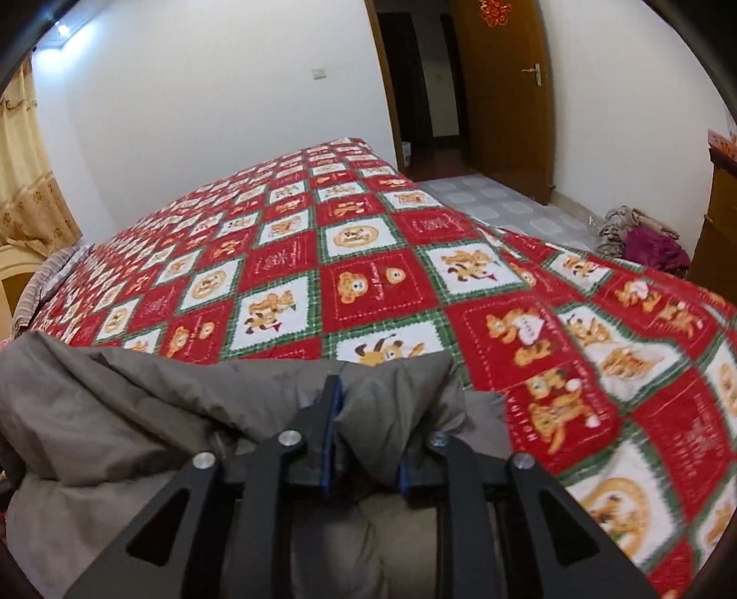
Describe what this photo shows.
A bedroom is seen from just above a large bed with a red, white and green checked cover printed with cartoon animals. Dark gripper jaws in the foreground are holding a piece of grey fabric that lies on the bed. Behind it are plain pale walls, a brown door, a yellowish curtain on the left and a pile of cloth by the wall on the right.

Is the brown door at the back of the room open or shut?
Open.

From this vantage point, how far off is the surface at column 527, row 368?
~15.2 centimetres

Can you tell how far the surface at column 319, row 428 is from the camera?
~8.7 centimetres

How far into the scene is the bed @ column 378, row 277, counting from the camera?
~25.3 centimetres

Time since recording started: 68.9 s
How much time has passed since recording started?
68.9 s

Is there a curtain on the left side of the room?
Yes, a yellowish one.

